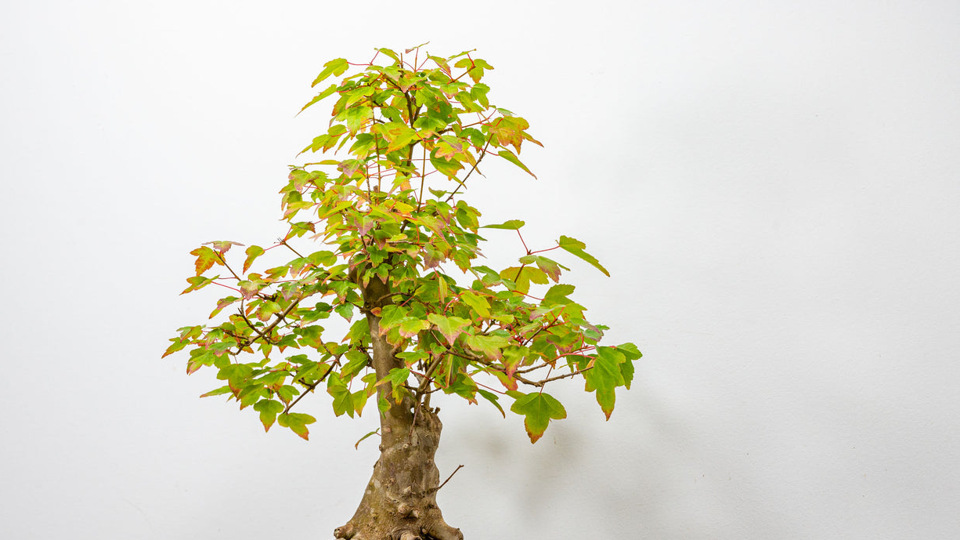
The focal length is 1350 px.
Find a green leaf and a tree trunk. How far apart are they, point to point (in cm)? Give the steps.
Green leaf: pixel (606, 376), depth ≈ 84.6 cm
Tree trunk: pixel (400, 478), depth ≈ 91.7 cm
Difference in the image plane ≈ 14.6 cm
Depth difference = 91.7 - 84.6 = 7.1 cm
Distance = sqrt(difference in the image plane^2 + depth difference^2) = sqrt(14.6^2 + 7.1^2) = 16.2 cm
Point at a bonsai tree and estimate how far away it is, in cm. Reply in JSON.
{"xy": [401, 292], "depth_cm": 88.9}
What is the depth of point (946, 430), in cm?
98.2
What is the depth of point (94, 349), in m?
1.21
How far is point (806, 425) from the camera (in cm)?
101.2
